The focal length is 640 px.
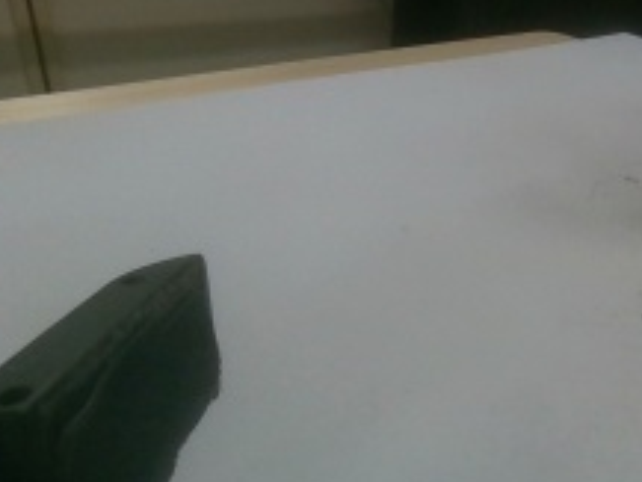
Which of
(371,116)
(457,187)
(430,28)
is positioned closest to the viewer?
(457,187)

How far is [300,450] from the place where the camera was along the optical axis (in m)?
0.187

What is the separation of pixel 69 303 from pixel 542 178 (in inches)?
9.31

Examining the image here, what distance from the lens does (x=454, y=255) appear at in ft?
0.900

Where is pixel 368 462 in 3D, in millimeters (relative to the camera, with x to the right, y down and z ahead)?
(14, 63, 182)

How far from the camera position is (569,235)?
0.290m

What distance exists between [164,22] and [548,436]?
156.1cm

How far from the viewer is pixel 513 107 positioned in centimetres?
43.5

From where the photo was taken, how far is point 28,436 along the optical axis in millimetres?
63

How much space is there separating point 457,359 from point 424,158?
0.548 feet

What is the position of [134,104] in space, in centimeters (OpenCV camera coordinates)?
(-10.9, -8.2, 41.3)

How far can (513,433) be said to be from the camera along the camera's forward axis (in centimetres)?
18.9

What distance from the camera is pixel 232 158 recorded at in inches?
13.90

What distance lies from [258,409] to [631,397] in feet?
0.396

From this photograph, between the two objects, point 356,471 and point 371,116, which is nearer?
point 356,471

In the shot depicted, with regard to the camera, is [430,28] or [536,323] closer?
[536,323]

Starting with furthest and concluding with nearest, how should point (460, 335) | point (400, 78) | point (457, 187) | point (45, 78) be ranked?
1. point (45, 78)
2. point (400, 78)
3. point (457, 187)
4. point (460, 335)

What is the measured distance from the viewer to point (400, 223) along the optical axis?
297 mm

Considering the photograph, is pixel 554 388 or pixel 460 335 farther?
pixel 460 335

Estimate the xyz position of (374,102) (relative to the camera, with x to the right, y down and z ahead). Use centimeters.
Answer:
(3.7, -9.4, 43.5)

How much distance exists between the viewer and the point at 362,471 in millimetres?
179

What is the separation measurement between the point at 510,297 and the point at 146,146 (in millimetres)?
214
